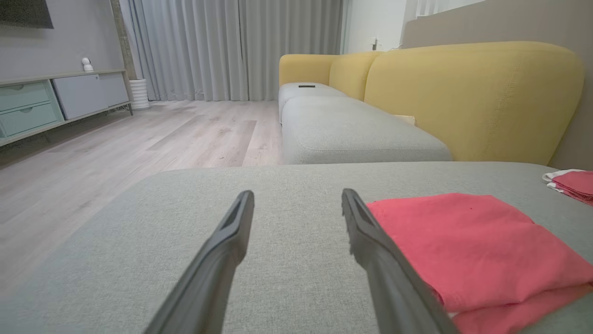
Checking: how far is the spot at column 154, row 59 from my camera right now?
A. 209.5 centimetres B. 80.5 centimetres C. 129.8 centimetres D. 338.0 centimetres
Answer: D.
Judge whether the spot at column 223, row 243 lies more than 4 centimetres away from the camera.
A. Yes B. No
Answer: A.
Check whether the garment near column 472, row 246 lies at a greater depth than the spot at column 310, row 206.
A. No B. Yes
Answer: A.
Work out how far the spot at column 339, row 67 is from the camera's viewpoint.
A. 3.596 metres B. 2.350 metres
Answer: B.
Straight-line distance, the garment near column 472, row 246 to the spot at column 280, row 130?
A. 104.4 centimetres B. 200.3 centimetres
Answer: B.
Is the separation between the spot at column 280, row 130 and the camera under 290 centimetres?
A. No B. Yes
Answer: B.
